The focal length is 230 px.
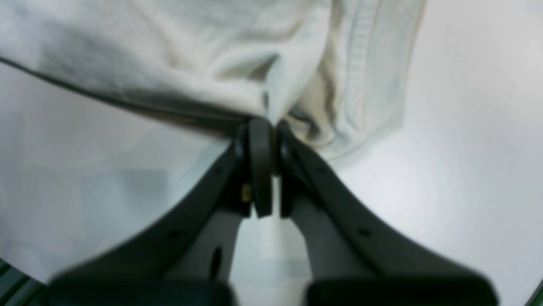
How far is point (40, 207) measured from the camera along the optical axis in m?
0.140

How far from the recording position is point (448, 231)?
0.469 feet

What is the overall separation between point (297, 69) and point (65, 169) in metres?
0.143

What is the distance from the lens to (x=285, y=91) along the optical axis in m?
0.112

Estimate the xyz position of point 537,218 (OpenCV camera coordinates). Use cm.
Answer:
(16.5, 4.0, 14.1)

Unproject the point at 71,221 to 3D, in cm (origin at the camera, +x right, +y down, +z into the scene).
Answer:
(-12.4, 4.2, 14.2)

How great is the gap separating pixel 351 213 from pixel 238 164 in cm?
4.6

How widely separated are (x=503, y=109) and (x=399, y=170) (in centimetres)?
6.4

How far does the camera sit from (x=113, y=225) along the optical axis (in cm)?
14.3

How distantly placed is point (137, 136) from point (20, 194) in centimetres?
8.2

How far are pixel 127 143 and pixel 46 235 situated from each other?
8.4 cm

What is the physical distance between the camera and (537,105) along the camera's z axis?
12.5cm

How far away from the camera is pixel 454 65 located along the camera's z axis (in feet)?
0.390

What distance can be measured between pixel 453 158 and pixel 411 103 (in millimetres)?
42

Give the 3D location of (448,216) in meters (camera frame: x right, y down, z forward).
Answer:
(0.107, 0.039, 0.140)

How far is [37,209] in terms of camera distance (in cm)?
14.0

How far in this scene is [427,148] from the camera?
13.0 cm

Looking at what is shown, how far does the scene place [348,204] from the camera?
6.9cm
